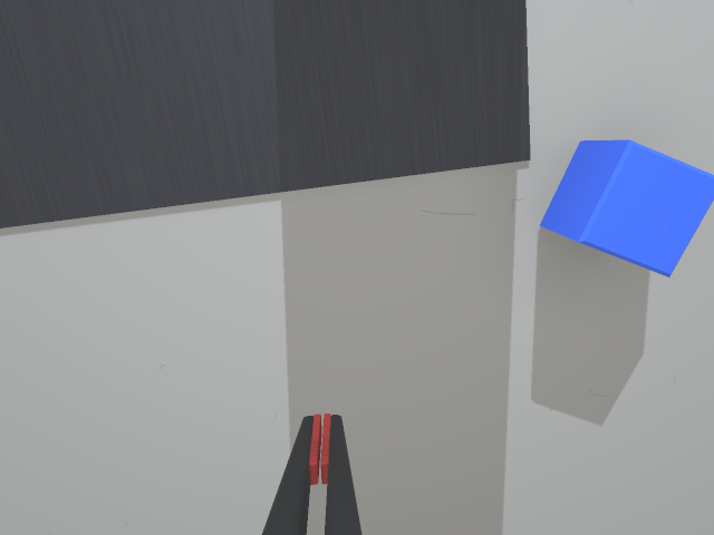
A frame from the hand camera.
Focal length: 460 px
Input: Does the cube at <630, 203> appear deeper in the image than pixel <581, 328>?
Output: nope
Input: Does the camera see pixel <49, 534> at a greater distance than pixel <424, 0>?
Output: yep
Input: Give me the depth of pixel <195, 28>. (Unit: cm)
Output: 15.7 cm
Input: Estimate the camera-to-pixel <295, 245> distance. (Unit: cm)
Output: 17.9 cm
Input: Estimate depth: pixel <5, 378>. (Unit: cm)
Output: 19.1 cm
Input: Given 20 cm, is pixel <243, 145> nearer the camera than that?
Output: yep
